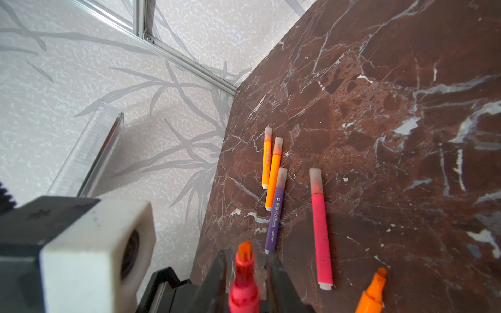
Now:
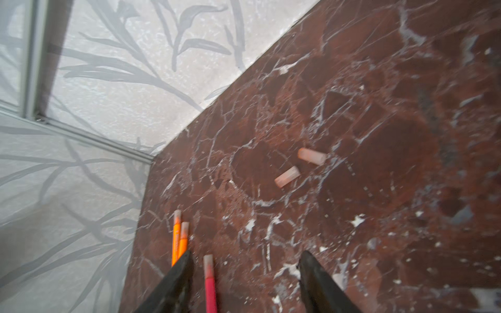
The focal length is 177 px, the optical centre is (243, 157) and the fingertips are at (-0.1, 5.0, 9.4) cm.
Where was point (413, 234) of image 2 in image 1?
out of view
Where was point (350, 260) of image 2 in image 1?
out of view
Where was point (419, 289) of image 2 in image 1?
out of view
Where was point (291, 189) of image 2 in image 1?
out of view
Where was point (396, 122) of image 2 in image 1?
out of view
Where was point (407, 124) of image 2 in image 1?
out of view
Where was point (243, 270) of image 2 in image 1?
[385, 189]
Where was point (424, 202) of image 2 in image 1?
out of view
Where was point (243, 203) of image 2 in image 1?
[389, 100]
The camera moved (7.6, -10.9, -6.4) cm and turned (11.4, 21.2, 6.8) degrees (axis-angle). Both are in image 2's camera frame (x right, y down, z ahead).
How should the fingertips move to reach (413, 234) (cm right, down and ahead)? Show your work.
Same point in image 1: out of view, so can't triangulate
Depth by eye ≈ 16.3 cm
Right of the camera ≈ 15.7 cm
Down from the camera ≈ 6.7 cm
Offset = (right, down, depth) − fingertips = (15.7, 6.7, 16.3) − (-0.1, 5.0, 9.4) = (15.8, 1.7, 6.9) cm
Between the fingers? no
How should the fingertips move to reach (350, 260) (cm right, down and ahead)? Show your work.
Same point in image 1: out of view, so can't triangulate
Depth by eye ≈ 18.8 cm
Right of the camera ≈ 11.4 cm
Down from the camera ≈ 10.3 cm
Offset = (right, down, depth) − fingertips = (11.4, 10.3, 18.8) − (-0.1, 5.0, 9.4) = (11.5, 5.3, 9.4) cm
Between the fingers? no
